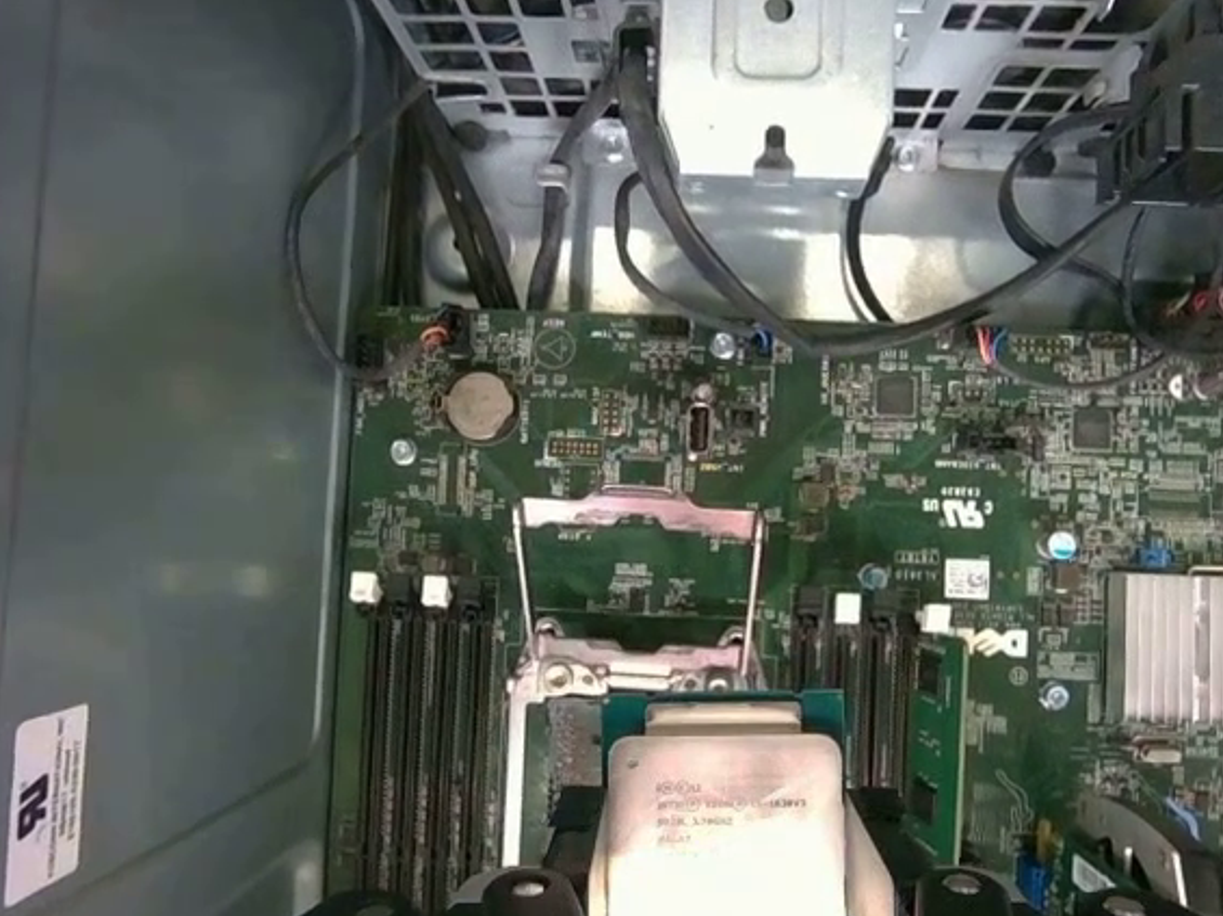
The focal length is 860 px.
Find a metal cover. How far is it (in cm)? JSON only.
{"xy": [1193, 650], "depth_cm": 23.7}
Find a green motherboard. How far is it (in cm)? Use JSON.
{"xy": [957, 514], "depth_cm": 25.2}
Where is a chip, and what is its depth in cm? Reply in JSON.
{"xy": [1094, 423], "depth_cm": 25.2}
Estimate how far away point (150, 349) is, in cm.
16.7
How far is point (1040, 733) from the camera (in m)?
0.248
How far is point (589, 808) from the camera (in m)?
0.145
